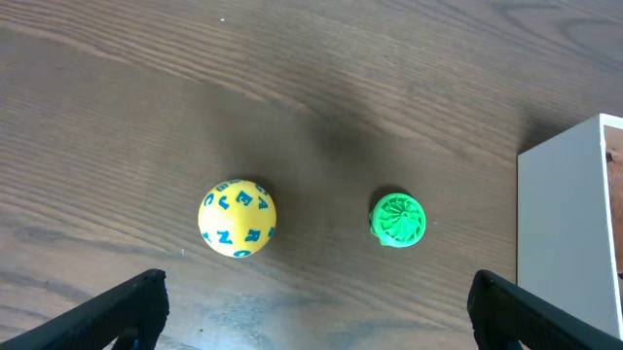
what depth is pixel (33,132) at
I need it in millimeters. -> 313 millimeters.
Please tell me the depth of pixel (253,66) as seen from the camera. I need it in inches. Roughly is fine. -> 14 inches.
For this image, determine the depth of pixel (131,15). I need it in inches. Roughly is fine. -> 15 inches.
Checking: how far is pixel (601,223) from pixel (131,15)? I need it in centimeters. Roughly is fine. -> 51 centimeters.
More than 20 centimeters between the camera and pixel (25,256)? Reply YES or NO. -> YES.
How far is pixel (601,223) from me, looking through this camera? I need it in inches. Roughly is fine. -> 10 inches.
